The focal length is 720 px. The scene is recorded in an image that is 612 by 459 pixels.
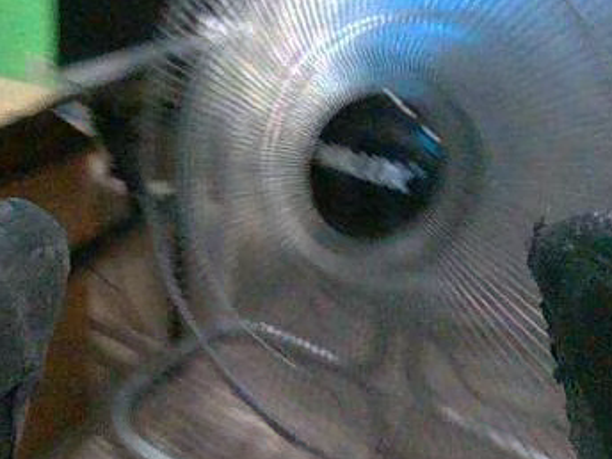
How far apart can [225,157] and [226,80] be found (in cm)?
5.3

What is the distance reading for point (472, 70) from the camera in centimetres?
39.1

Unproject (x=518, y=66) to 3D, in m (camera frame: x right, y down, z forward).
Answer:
(0.111, -0.086, 0.383)

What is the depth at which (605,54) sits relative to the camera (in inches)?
14.59

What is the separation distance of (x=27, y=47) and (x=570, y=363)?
21.42 inches

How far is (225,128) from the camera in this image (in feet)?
1.587

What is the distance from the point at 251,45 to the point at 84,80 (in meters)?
0.207

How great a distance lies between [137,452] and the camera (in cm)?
57.8

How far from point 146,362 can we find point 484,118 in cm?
42.4

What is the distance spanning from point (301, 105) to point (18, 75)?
0.264 m

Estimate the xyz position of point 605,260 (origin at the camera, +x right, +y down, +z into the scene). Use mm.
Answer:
(34, 3, 86)

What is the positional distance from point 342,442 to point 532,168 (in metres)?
0.281

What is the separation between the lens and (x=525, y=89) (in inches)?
15.09

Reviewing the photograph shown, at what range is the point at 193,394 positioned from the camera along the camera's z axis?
64.4cm

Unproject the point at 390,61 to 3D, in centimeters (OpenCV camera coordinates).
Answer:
(4.8, -9.6, 41.1)

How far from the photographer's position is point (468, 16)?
1.283 ft

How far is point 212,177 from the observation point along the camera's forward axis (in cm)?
50.7

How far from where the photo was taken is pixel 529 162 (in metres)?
0.386
